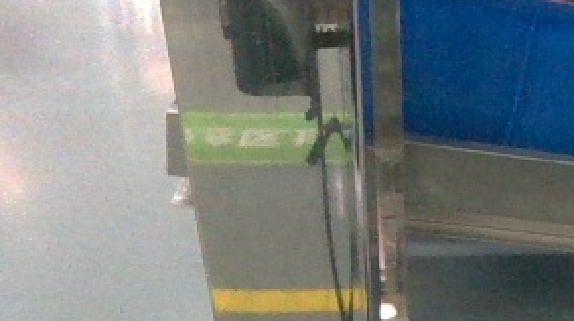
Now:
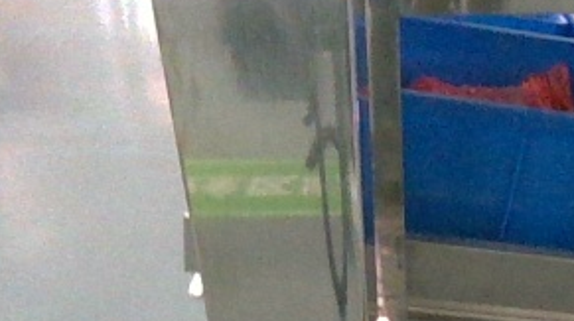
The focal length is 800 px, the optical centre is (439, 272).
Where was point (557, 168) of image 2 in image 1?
[566, 66]
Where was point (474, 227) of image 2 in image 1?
[477, 133]
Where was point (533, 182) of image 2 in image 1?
[540, 82]
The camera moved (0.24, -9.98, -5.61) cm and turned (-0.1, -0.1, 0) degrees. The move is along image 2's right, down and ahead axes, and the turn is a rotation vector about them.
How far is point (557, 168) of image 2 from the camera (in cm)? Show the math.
In image 1: (566, 66)
Lens distortion: small
Corrected for the turn = (566, 66) rotated by (0.1, 0.1, 0) degrees = (567, 64)
Shift in y = 64 - 168 = -104 px
Pixels from centre = 64 - 272 = -208 px
Depth = (focal length * move down - pixels from centre * move ahead) / shift = (800 * (-9.98) - (-208) * (-5.61)) / (-104) = (-7984 - 1166.88) / (-104) = -9150.88 / (-104) = 88.0 cm
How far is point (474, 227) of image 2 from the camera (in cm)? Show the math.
In image 1: (477, 133)
Lens distortion: small
Corrected for the turn = (477, 133) rotated by (0.1, 0.1, 0) degrees = (478, 132)
Shift in y = 132 - 227 = -95 px
Pixels from centre = 132 - 272 = -140 px
Depth = (focal length * move down - pixels from centre * move ahead) / shift = (800 * (-9.98) - (-140) * (-5.61)) / (-95) = (-7984 - 785.4) / (-95) = -8769.4 / (-95) = 92.3 cm
